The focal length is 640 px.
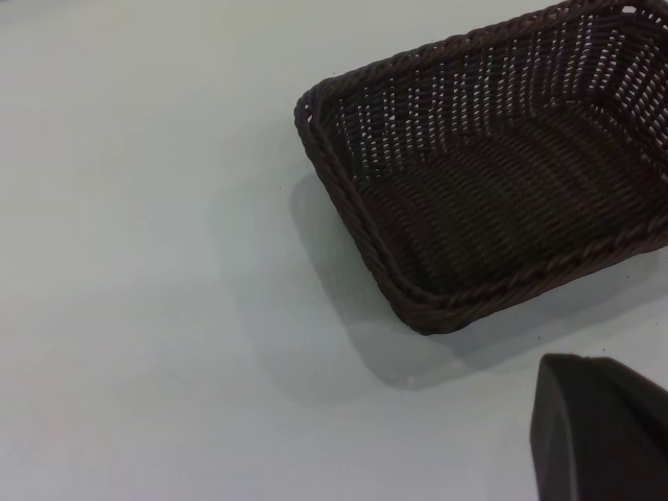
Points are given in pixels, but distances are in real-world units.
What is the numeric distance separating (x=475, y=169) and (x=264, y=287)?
197 mm

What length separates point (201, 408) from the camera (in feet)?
1.440

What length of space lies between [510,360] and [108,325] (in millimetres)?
293

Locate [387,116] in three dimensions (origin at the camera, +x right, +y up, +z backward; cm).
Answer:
(3.6, 10.8, -48.8)

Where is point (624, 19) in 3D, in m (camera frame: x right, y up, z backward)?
(0.226, 0.190, -0.514)

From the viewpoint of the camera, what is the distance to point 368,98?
46.9 centimetres

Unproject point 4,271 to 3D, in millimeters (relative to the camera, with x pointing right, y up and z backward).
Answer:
(-259, -11, -498)

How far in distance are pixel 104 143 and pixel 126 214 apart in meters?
0.084

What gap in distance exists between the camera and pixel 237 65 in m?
0.621

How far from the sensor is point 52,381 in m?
0.450

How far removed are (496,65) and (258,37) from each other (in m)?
0.259

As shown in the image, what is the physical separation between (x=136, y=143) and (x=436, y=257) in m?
0.286

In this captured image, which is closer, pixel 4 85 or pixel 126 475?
pixel 126 475

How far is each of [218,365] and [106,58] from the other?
1.145 feet

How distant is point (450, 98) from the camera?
50.3 centimetres

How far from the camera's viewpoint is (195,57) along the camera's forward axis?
627mm

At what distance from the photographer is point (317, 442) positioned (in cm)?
42.6

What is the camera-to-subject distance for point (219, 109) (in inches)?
23.23

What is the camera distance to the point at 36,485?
41.3 cm
